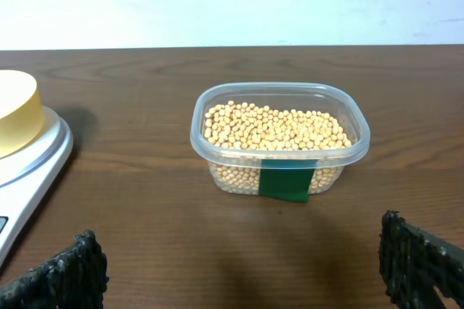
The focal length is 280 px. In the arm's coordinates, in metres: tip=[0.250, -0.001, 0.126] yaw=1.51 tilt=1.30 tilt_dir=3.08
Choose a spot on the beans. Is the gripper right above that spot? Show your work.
Beans: pixel (273, 126)
Where the gripper would land: below the picture
Offset right in the picture ≈ 0.043 m
Offset up in the picture ≈ 0.187 m
Picture right, in the arm's axes = (cos(yaw), sin(yaw)) = (cos(1.51), sin(1.51)) = (0.061, 0.998)
Picture up, in the arm's axes = (-sin(yaw), cos(yaw)) = (-0.998, 0.061)
Move = offset right × picture right + offset up × picture up = 0.043 × (0.061, 0.998) + 0.187 × (-0.998, 0.061) = (-0.184, 0.054) m
Goal = tip + move = (0.250, -0.001) + (-0.184, 0.054) = (0.066, 0.053) m
Distance to move = √((-0.184)² + 0.054²) = 0.192 m
Lined up (within 0.02 m)? 0.192 ≥ 0.02, so no
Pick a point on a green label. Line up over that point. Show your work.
Green label: pixel (286, 183)
Where the gripper would land: below the picture
Offset right in the picture ≈ 0.050 m
Offset up in the picture ≈ 0.129 m
Picture right, in the arm's axes = (cos(yaw), sin(yaw)) = (cos(1.51), sin(1.51)) = (0.061, 0.998)
Picture up, in the arm's axes = (-sin(yaw), cos(yaw)) = (-0.998, 0.061)
Move = offset right × picture right + offset up × picture up = 0.050 × (0.061, 0.998) + 0.129 × (-0.998, 0.061) = (-0.126, 0.058) m
Goal = tip + move = (0.250, -0.001) + (-0.126, 0.058) = (0.124, 0.057) m
Distance to move = √((-0.126)² + 0.058²) = 0.139 m
Lined up before moving (within 0.02 m)? 0.139 ≥ 0.02, so no
